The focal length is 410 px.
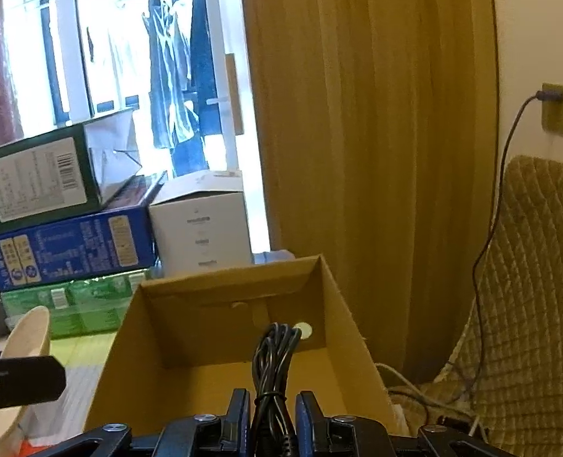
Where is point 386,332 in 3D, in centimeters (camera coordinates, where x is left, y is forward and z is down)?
(-23.6, 88.0, 22.7)

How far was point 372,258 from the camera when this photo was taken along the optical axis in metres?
0.810

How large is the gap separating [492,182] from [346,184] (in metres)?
0.332

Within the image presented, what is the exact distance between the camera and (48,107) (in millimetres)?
1508

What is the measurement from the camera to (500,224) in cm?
69.1

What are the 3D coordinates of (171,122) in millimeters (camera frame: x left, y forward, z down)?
(556, 2036, -559)

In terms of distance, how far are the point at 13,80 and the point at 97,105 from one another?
0.500m

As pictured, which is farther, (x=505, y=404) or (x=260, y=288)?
(x=505, y=404)

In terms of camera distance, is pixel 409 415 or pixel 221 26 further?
pixel 221 26

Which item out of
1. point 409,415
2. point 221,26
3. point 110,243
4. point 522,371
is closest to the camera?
point 110,243

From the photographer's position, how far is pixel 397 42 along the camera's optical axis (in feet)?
2.210

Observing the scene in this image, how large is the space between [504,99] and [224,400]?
0.749m

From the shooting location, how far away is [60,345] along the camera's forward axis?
0.541m

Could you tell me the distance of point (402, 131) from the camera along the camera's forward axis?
73.1 cm

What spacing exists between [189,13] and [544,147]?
6.179 feet

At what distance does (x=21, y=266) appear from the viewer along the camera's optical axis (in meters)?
0.518

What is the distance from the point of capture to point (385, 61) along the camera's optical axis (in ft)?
2.239

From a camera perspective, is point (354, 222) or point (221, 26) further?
point (221, 26)

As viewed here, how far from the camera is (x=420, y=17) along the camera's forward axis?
660mm

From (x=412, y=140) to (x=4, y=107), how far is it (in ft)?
4.615

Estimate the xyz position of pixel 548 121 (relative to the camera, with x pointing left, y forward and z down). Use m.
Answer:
(-0.463, 0.600, -0.210)

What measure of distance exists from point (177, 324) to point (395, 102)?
537 millimetres

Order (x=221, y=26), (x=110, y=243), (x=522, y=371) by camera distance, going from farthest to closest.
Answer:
1. (x=221, y=26)
2. (x=522, y=371)
3. (x=110, y=243)
